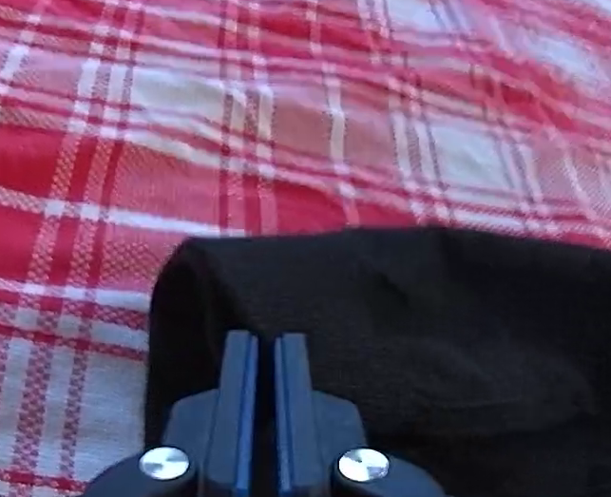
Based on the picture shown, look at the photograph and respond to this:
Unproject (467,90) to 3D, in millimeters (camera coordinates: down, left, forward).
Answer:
(-100, -106, 357)

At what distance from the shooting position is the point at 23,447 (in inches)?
5.83

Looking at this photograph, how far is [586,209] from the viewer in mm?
328

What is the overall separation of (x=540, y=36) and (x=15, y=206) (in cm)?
45.4

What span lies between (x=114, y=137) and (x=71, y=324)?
3.62 inches

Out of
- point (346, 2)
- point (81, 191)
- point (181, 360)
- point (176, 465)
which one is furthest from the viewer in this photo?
point (346, 2)

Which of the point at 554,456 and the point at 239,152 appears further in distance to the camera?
the point at 239,152

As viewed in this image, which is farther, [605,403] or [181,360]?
[605,403]

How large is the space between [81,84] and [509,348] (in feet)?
0.686

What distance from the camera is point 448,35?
15.75 inches

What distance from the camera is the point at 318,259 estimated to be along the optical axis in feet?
0.560

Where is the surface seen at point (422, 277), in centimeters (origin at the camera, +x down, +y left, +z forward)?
(0.9, -3.6, 17.5)

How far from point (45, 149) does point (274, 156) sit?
0.102m

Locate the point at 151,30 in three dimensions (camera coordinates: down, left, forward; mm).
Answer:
(-117, 83, 292)

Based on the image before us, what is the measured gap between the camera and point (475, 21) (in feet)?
1.421

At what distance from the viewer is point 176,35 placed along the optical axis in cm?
29.8

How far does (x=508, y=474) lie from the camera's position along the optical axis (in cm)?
16.9

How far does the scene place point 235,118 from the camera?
26.7 cm

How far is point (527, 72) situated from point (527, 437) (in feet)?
1.042

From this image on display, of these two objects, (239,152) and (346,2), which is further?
(346,2)

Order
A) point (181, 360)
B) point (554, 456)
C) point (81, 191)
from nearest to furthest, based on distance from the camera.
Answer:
1. point (181, 360)
2. point (554, 456)
3. point (81, 191)

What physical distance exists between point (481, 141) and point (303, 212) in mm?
141

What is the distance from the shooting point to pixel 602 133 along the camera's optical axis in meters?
0.398
